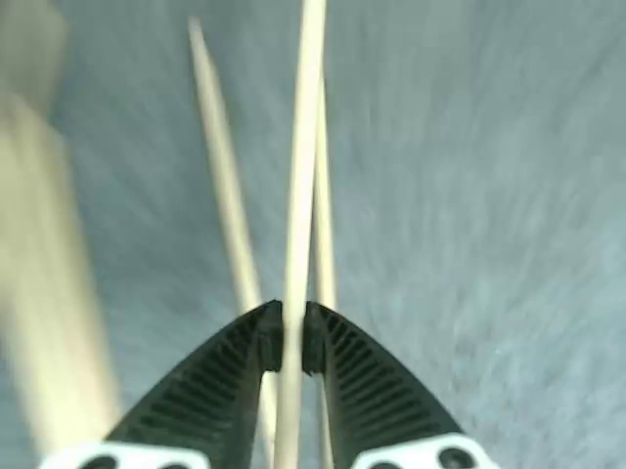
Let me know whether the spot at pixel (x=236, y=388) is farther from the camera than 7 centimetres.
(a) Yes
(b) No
a
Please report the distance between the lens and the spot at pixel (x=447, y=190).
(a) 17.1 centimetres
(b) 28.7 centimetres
a
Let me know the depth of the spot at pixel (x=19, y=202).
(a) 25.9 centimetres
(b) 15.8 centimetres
b
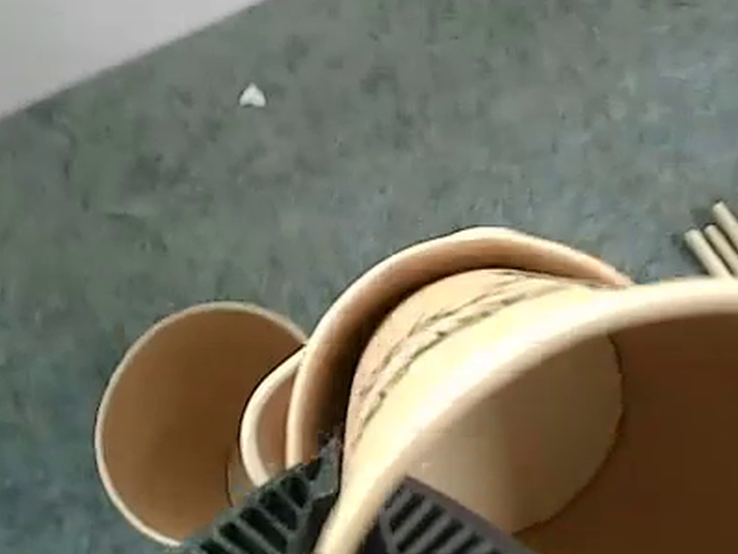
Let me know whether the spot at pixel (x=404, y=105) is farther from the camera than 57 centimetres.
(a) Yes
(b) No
b
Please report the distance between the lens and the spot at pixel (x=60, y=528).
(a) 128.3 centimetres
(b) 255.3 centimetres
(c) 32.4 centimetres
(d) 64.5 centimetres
c
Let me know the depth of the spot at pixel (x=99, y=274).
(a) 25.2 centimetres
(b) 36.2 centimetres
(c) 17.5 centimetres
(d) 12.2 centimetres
b
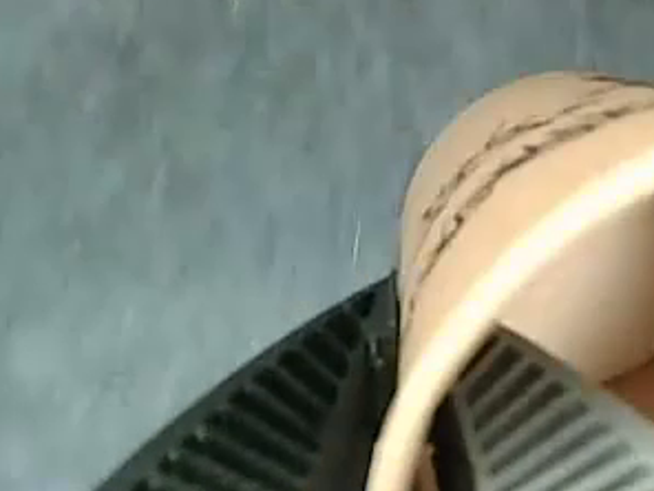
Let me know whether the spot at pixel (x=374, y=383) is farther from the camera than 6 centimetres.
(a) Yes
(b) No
a
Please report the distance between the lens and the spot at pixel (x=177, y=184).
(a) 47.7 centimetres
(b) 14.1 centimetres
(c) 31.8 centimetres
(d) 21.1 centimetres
d
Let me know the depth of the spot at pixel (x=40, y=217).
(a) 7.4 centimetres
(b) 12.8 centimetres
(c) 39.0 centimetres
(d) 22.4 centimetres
d
